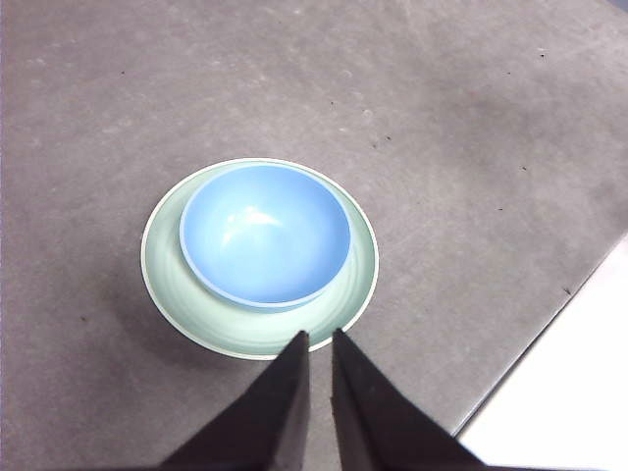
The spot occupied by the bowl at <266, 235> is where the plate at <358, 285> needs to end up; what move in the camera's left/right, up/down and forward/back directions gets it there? left by 82 millimeters, up by 43 millimeters, forward by 24 millimeters
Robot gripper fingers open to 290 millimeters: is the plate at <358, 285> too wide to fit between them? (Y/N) N
